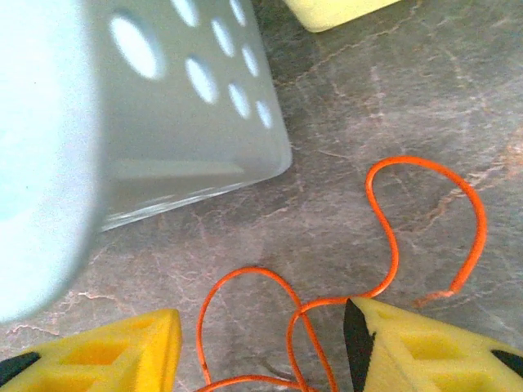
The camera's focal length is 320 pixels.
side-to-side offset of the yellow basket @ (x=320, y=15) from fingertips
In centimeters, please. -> 1.6 centimeters right
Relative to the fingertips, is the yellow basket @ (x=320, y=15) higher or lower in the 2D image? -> higher
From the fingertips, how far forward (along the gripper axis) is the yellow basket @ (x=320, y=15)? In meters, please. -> about 0.031 meters
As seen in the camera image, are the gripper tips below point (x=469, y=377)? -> no
